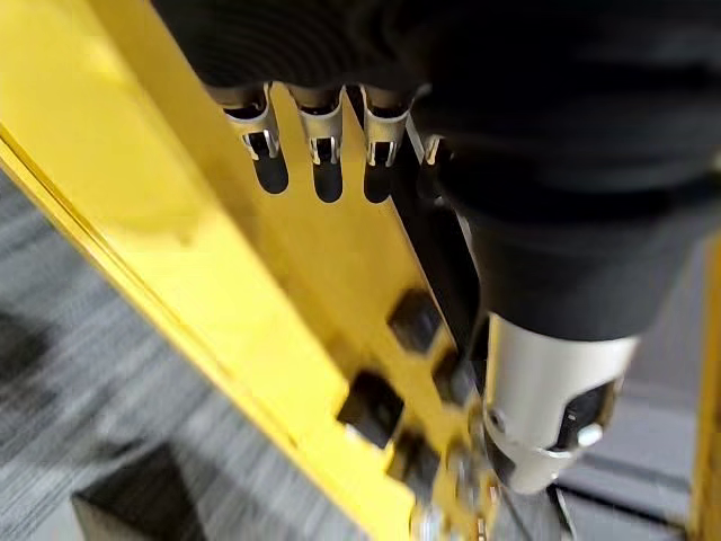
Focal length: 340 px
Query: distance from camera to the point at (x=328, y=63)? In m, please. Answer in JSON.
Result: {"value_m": 0.058}
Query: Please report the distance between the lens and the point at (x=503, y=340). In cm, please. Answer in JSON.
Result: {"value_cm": 8.1}
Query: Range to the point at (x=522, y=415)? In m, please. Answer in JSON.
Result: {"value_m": 0.108}
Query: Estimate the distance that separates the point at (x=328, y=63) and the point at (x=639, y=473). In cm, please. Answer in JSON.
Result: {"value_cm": 172.1}
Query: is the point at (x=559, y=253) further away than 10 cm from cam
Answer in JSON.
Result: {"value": false}
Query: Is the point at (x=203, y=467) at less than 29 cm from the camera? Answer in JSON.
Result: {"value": false}
